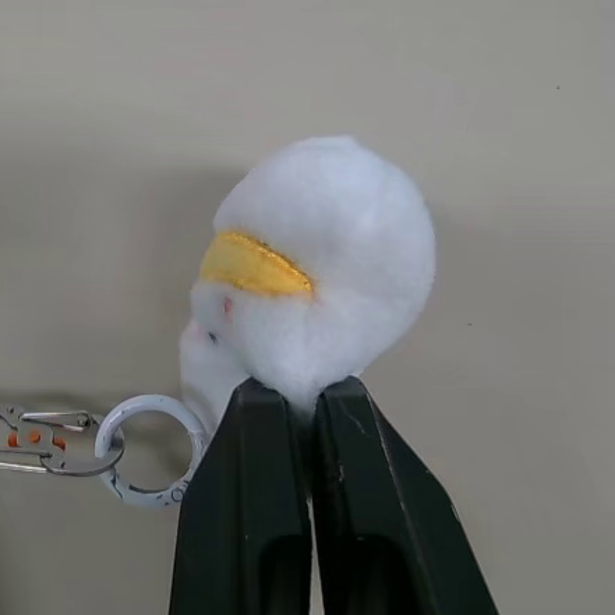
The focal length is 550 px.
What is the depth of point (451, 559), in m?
0.06
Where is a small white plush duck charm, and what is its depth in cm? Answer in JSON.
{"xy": [320, 264], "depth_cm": 8.2}
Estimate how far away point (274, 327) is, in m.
0.08
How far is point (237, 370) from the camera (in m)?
0.09
